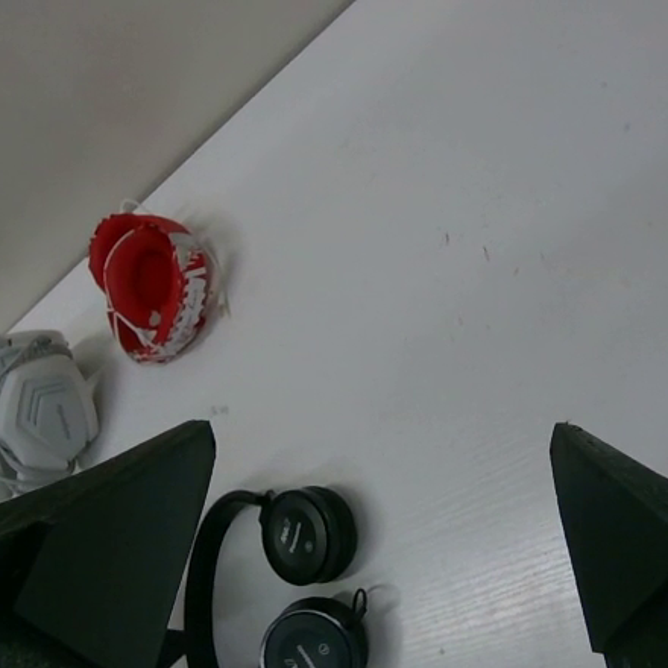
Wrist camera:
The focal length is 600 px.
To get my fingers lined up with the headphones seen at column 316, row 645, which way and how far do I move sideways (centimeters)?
4.9 centimeters left

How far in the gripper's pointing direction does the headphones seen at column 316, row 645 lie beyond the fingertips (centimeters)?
2.3 centimeters

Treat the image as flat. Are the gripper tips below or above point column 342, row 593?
above

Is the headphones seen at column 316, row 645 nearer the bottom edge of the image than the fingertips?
yes

